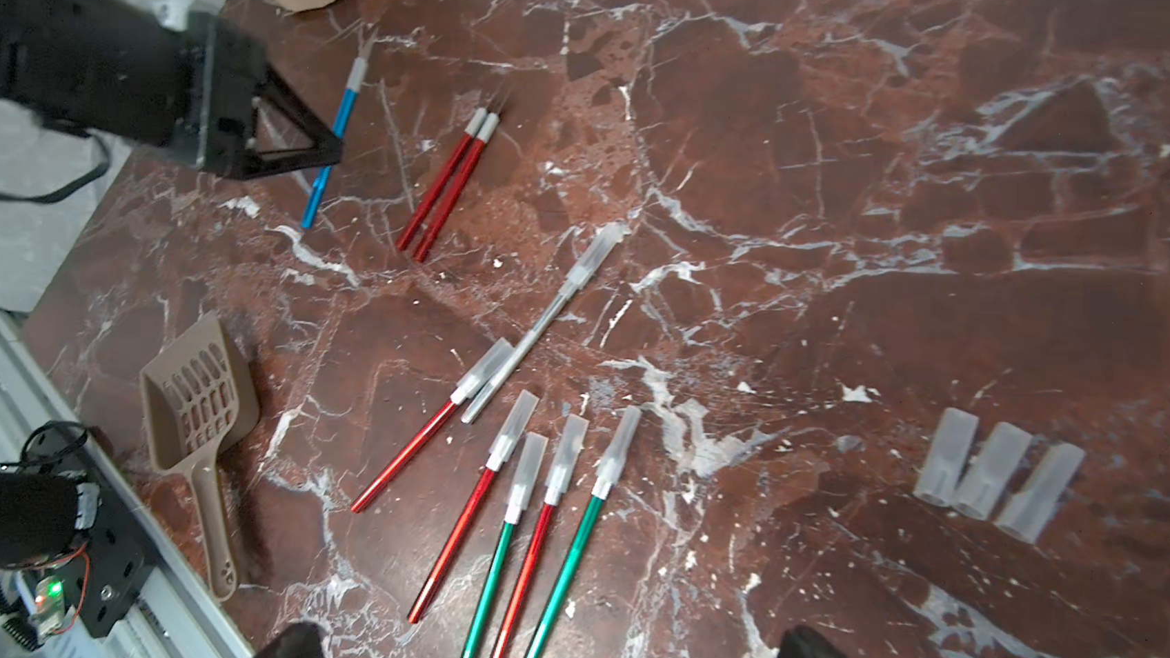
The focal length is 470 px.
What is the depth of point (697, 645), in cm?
22.5
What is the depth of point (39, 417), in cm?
44.7
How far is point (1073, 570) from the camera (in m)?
0.188
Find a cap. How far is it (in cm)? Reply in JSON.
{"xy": [612, 460], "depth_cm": 24.8}
